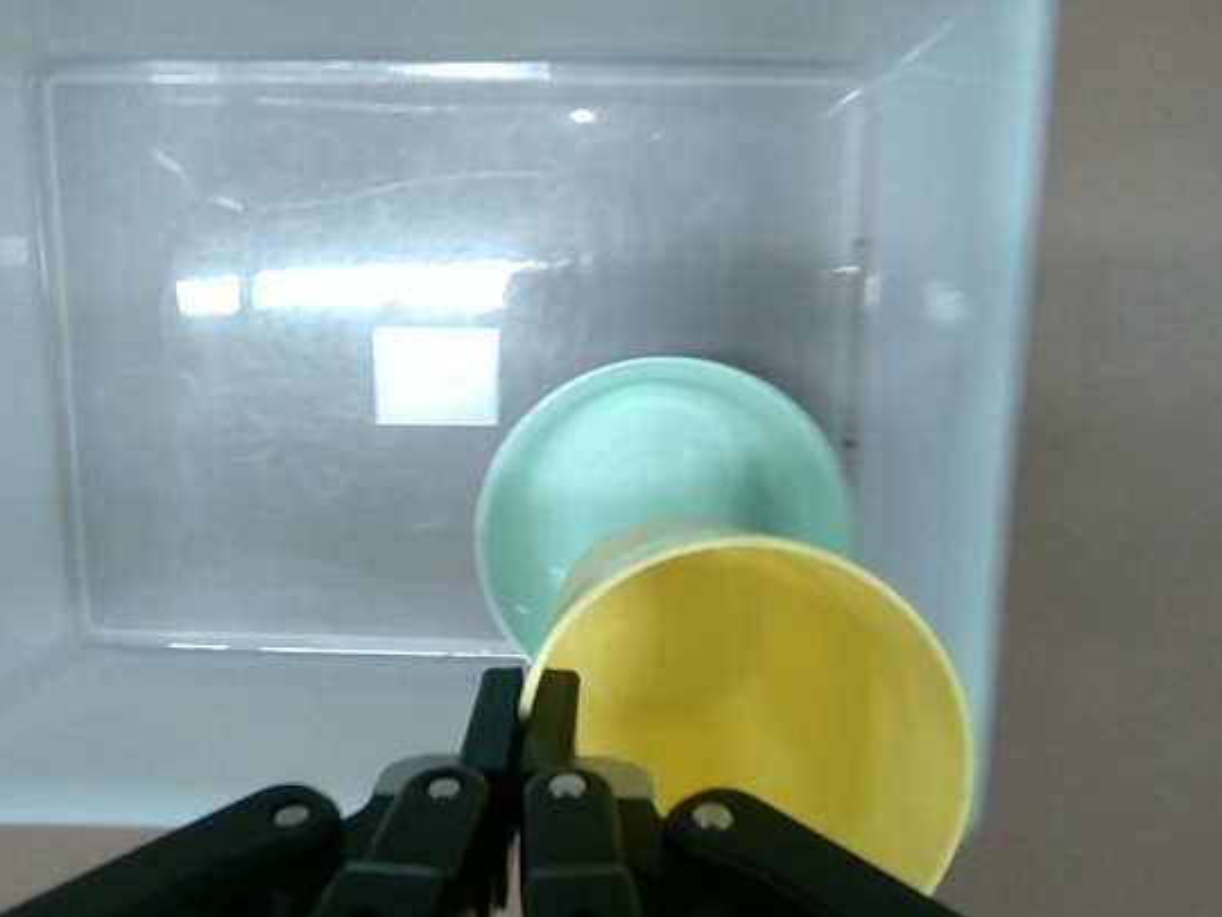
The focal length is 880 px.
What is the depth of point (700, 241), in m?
0.31
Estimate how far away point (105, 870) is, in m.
0.10
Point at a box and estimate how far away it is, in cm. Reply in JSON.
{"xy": [250, 209], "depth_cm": 31.5}
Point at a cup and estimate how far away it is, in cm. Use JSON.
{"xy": [747, 662], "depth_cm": 22.9}
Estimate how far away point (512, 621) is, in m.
0.32
